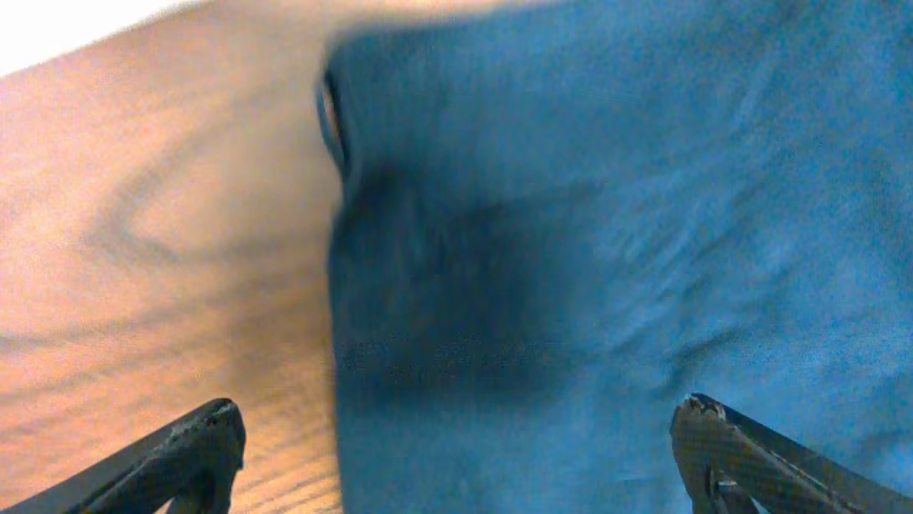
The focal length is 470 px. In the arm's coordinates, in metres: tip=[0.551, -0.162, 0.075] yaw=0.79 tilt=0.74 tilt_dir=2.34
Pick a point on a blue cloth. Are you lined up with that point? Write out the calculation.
Blue cloth: at (622, 234)
Spot straight below the gripper: (451, 407)
Error right in the image ≈ 0.069 m
Error up in the image ≈ 0.068 m
Image right, in the arm's axes = (cos(yaw), sin(yaw)) = (cos(0.79), sin(0.79)) = (0.704, 0.710)
Image up, in the arm's axes = (-sin(yaw), cos(yaw)) = (-0.710, 0.704)
Move = error right × image right + error up × image up = 0.069 × (0.704, 0.710) + 0.068 × (-0.710, 0.704) = (0.000, 0.097) m
Goal = tip + move = (0.551, -0.162) + (0.000, 0.097) = (0.551, -0.065) m
Distance to move = √(0.000² + 0.097²) = 0.097 m
Lined up (within 0.02 m)? 0.097 ≥ 0.02, so no
